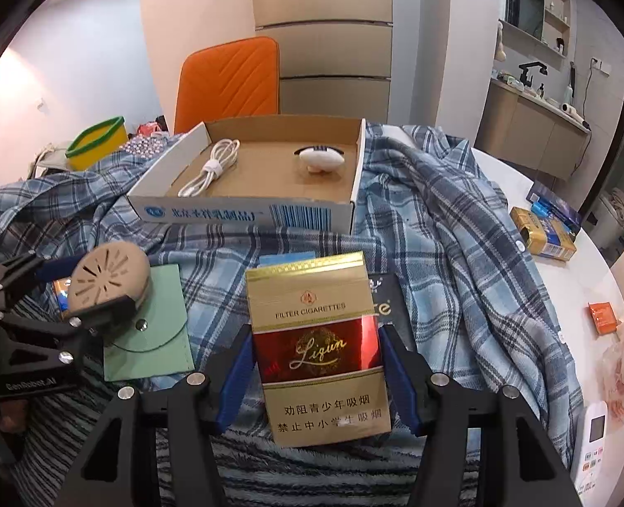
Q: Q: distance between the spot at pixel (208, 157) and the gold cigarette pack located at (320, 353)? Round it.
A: around 13 in
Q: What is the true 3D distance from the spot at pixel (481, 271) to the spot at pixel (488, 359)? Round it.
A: around 3 in
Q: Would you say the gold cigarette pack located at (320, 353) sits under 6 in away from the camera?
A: yes
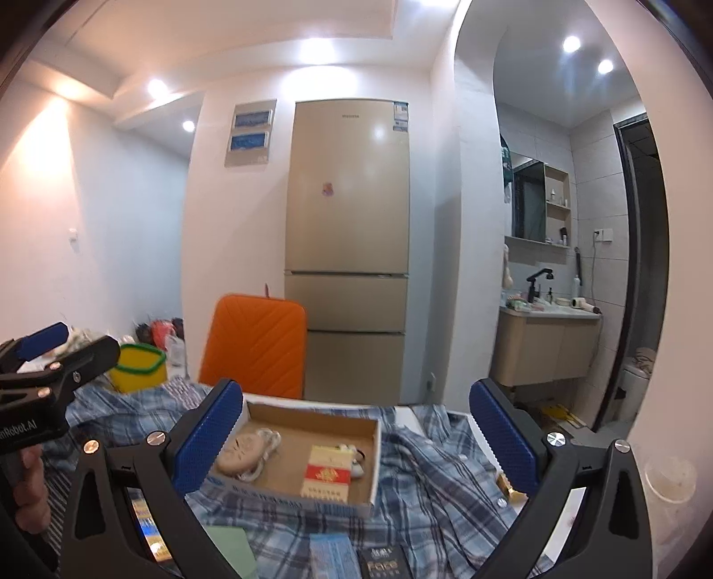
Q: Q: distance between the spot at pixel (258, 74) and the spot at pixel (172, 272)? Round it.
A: around 102 in
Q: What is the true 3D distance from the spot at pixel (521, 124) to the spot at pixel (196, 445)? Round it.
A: around 92 in
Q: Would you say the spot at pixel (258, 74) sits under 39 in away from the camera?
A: no
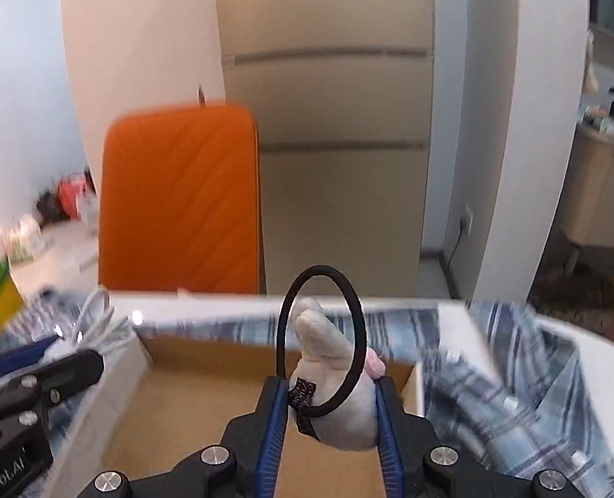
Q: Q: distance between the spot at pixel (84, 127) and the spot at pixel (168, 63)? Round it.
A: around 21 in
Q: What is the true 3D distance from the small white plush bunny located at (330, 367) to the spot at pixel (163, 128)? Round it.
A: around 21 in
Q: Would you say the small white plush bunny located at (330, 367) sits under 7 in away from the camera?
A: yes
